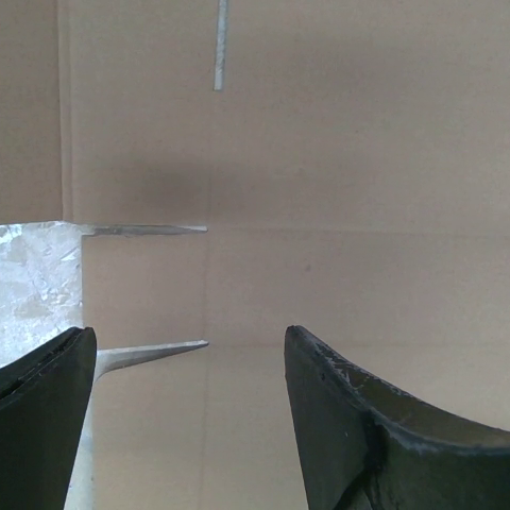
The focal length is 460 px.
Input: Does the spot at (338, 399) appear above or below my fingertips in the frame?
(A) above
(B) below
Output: B
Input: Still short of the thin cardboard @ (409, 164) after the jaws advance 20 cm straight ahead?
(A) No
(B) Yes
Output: A
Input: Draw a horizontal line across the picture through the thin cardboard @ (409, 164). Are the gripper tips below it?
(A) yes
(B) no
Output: A
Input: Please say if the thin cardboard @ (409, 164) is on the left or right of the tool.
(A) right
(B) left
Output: A
